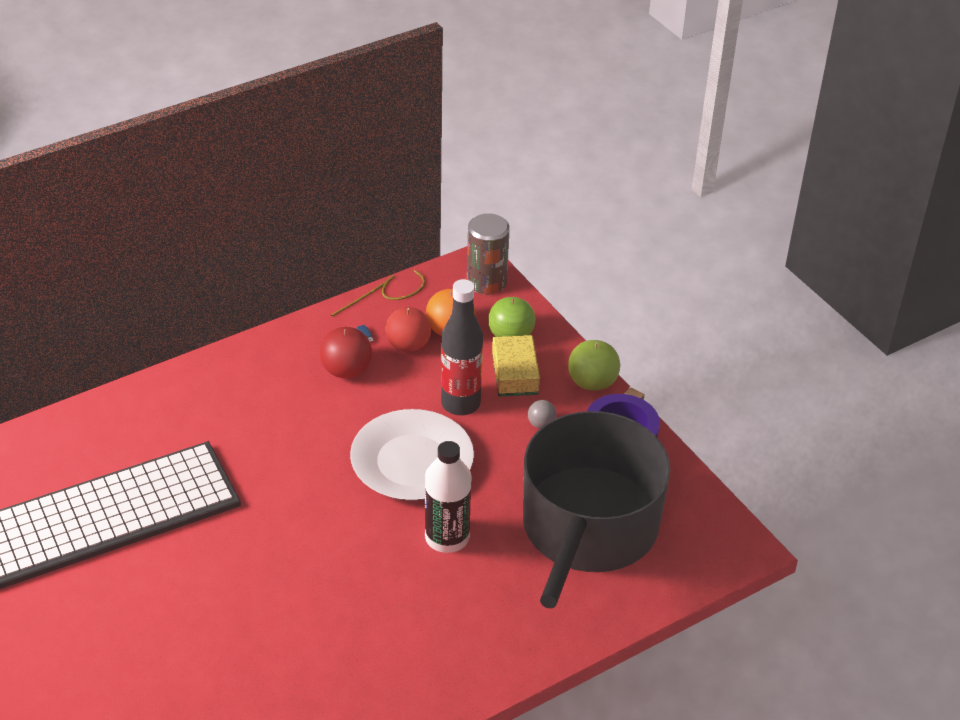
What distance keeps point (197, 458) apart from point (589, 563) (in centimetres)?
58.7

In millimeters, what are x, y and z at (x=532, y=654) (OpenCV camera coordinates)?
(69, 386, 2185)

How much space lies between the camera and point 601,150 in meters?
4.201

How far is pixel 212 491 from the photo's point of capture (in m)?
2.353

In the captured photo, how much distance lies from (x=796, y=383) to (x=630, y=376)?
1.181 ft

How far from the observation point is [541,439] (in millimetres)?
2334

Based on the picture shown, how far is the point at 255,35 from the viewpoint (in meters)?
4.538

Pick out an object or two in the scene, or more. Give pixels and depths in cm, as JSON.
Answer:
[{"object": "keyboard", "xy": [112, 512], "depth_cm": 232.0}, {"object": "bottle", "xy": [447, 500], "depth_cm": 222.9}]

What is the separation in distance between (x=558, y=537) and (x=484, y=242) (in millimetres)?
563

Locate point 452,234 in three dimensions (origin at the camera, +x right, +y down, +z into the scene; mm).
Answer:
(-65, -297, 3947)

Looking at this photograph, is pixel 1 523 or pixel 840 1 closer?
pixel 1 523

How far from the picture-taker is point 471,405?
8.162 feet

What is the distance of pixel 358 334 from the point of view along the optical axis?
251.7cm

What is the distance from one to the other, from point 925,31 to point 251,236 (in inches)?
54.63

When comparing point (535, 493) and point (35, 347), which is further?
point (35, 347)

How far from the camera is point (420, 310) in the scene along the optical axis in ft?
8.473

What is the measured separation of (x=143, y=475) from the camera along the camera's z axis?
2371 millimetres

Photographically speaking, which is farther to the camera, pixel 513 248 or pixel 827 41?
pixel 827 41
